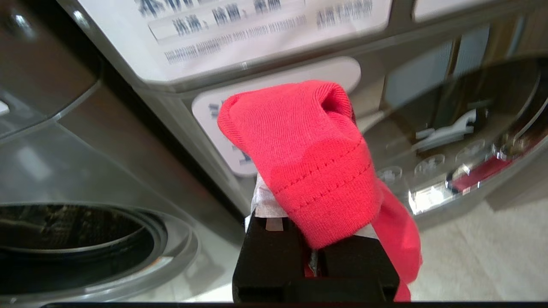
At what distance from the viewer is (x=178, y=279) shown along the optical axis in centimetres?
74.7

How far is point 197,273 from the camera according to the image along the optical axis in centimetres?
74.0

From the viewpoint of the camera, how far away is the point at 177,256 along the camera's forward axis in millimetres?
644

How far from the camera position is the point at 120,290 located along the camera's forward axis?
0.729 metres

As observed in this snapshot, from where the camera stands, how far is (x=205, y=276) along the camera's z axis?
76.3cm

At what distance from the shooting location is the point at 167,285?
0.752 metres

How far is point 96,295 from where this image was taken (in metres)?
0.703
